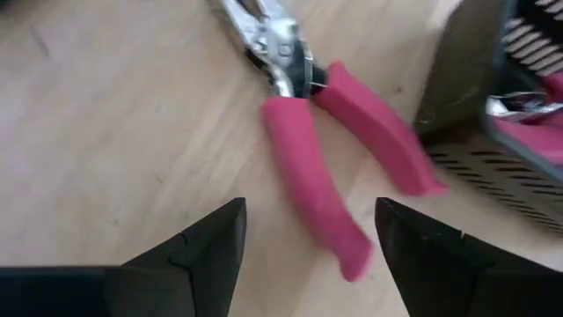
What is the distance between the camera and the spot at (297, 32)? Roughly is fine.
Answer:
About 12 cm
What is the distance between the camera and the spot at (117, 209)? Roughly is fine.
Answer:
About 10 cm
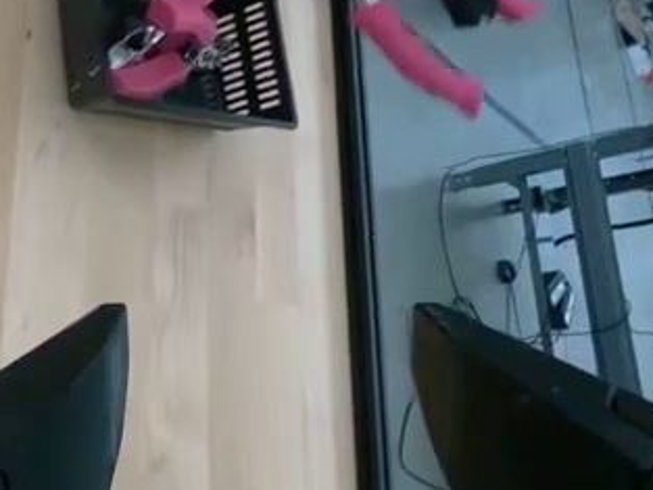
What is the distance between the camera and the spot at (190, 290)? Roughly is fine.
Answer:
About 41 cm
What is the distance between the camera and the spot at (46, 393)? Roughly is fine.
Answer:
About 7 cm
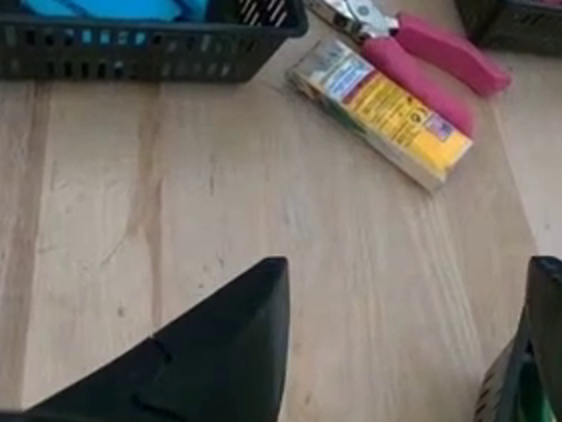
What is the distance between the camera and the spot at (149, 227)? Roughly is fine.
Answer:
About 28 cm
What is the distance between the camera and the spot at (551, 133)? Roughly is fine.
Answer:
About 37 cm
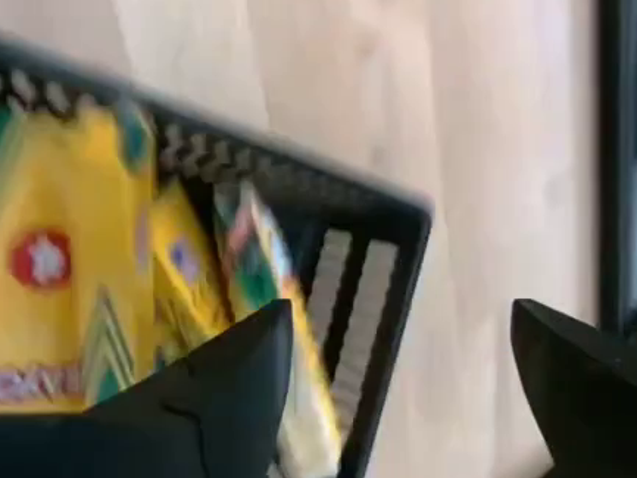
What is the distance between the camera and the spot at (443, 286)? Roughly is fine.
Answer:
About 27 cm
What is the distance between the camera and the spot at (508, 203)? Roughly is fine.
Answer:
About 29 cm
